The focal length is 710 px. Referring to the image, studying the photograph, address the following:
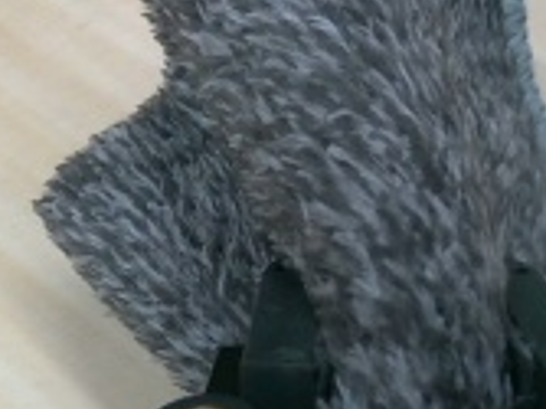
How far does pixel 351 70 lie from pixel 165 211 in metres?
0.039

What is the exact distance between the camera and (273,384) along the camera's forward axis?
7.4 centimetres

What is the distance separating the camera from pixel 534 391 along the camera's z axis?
72 millimetres

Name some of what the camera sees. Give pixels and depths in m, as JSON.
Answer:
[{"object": "grey cloth", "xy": [364, 165], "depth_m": 0.084}]

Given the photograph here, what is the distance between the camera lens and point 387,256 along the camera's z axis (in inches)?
3.10

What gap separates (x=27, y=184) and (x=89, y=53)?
0.127ft

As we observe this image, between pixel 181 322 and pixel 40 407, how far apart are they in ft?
0.167

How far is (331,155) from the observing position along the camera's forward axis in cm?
8.5

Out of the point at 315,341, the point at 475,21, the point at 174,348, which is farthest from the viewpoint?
the point at 475,21

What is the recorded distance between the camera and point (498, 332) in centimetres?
7.9

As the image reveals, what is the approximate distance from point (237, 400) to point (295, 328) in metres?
0.011

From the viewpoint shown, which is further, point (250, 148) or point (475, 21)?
point (475, 21)

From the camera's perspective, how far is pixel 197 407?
7.3 cm

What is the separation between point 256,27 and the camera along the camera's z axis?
95mm

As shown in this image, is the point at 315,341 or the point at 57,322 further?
the point at 57,322

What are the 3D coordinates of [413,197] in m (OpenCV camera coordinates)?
(0.016, -0.001, 0.082)

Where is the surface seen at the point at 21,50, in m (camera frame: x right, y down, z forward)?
(-0.061, -0.037, 0.182)

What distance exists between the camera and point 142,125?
121 mm
